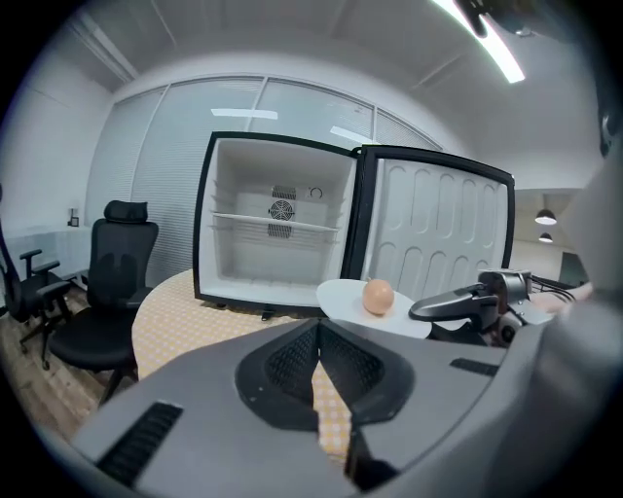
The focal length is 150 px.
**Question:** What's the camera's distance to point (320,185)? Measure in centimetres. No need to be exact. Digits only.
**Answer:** 54

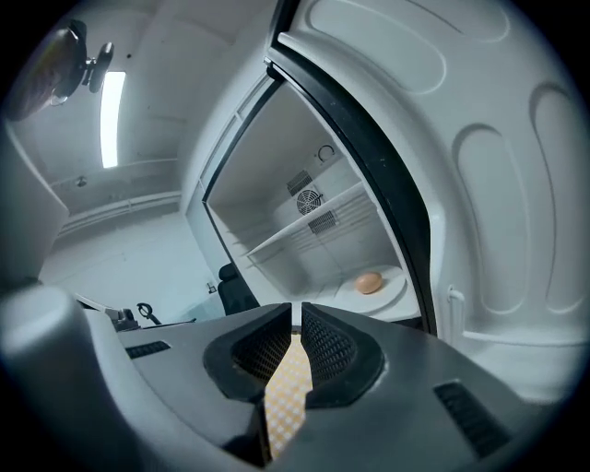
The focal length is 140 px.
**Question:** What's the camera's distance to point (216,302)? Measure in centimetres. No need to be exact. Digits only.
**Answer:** 190

